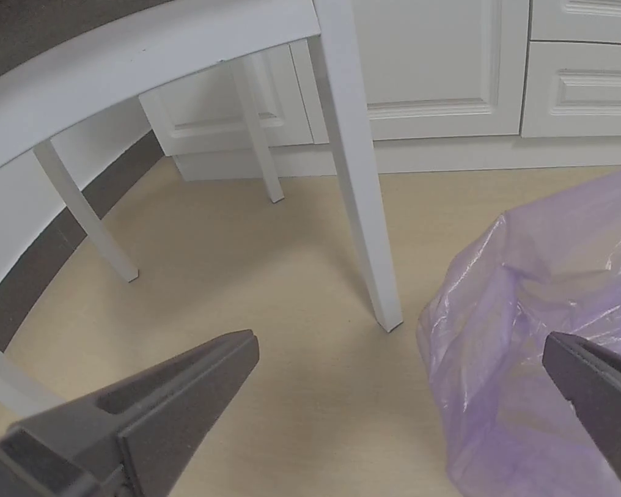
What's the distance from my viewpoint to the spot at (310, 339) in millimeters? Answer: 426 mm
What's the distance from my viewpoint to the spot at (145, 354) in millimeters? Answer: 480 mm
What's the distance from my viewpoint to the spot at (299, 241) in millimeters? Answer: 560 mm
What's the distance from my viewpoint to the spot at (230, 195) in millimeters? Answer: 719 mm
